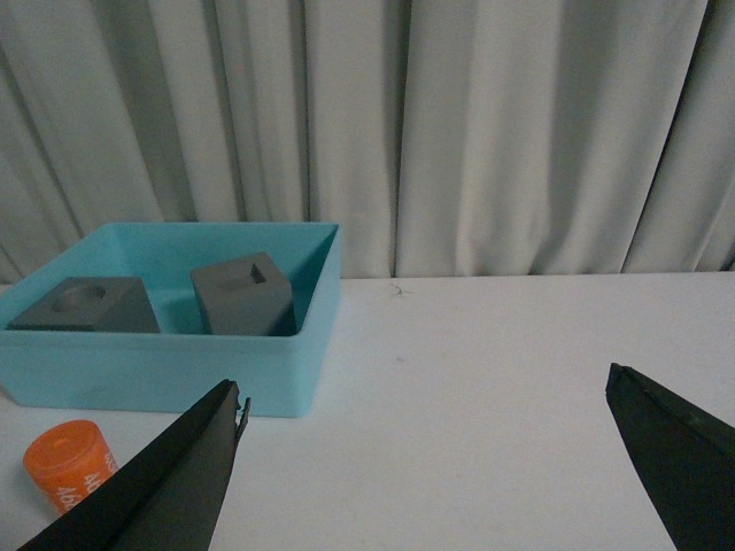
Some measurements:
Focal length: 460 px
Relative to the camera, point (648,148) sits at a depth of 54 cm.
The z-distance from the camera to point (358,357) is 52 cm.
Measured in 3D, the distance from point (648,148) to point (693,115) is 5 cm.
